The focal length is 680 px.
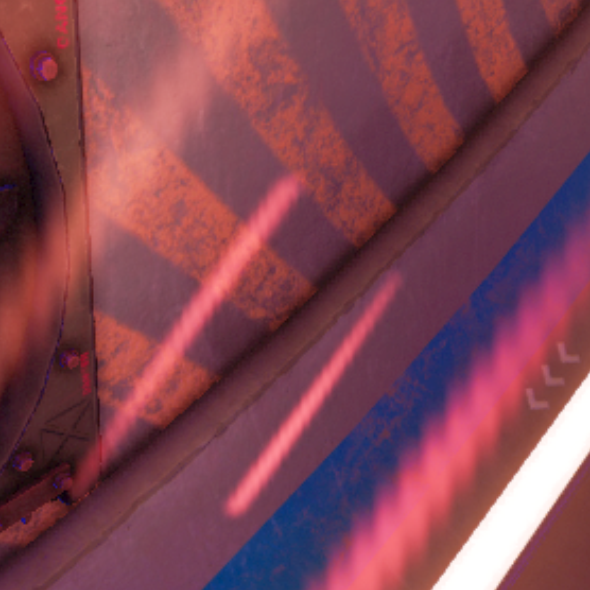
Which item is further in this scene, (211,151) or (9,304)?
(211,151)

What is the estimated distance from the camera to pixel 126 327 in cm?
688

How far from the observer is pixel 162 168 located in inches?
255

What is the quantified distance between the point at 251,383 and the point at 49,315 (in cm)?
365

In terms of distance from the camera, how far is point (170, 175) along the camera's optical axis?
21.6 feet

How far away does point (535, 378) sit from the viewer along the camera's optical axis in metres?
11.0

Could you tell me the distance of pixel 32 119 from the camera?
13.0 ft

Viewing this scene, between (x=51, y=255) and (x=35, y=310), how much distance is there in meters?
0.52

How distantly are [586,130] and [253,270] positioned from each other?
703 centimetres

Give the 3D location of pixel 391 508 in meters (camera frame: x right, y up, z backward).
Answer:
(1.36, -3.07, -9.46)

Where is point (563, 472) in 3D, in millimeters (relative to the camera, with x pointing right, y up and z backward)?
(4287, -2898, -10900)

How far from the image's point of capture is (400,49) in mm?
8843

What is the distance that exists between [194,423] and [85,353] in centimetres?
288

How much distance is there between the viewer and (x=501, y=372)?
1087 cm

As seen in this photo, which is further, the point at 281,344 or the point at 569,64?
the point at 569,64

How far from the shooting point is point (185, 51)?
615 centimetres

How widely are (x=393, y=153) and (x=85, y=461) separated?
19.9 ft

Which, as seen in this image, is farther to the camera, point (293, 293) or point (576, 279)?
point (576, 279)

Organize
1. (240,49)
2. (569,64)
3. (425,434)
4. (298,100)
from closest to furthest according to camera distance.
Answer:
(240,49) → (298,100) → (425,434) → (569,64)

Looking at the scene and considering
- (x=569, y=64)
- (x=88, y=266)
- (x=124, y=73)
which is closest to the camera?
(x=88, y=266)

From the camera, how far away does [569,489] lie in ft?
34.3

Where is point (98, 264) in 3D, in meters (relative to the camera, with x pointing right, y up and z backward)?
(-1.84, 0.26, -6.29)

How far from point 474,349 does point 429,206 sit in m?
2.43
